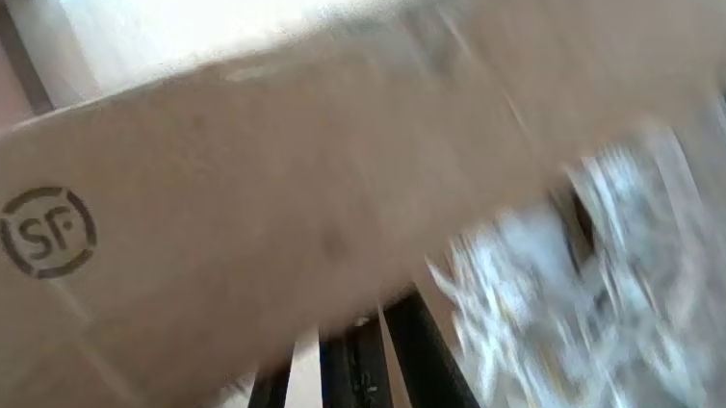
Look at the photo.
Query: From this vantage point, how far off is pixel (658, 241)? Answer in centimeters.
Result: Approximately 30.0 cm.
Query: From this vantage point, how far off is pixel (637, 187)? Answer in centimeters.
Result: Approximately 30.5 cm.
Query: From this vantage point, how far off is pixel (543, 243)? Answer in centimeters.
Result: Approximately 34.8 cm.
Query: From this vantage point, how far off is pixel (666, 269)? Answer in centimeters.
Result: Approximately 29.6 cm.
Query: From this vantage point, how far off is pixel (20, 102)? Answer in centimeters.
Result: Approximately 129.4 cm.
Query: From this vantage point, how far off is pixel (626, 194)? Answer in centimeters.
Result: Approximately 31.1 cm.
